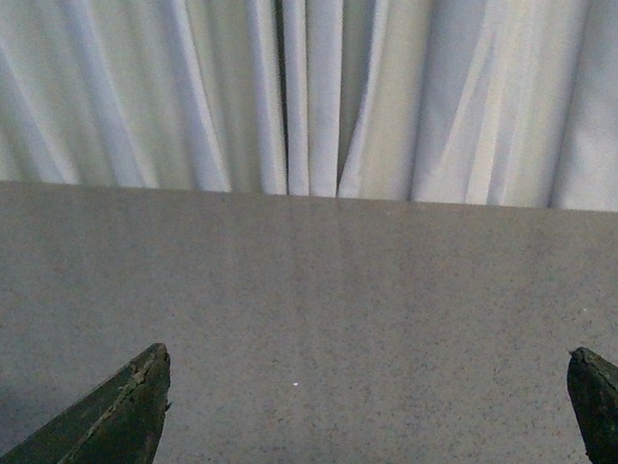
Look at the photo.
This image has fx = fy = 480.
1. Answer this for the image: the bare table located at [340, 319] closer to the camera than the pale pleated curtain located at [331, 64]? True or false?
True
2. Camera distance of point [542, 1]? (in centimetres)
Approximately 50.7cm
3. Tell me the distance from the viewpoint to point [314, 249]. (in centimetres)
Approximately 56.9cm
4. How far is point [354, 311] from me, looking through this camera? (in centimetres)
Approximately 46.2cm
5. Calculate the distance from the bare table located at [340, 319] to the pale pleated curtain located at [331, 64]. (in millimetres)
Approximately 304mm
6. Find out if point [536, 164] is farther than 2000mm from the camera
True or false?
False
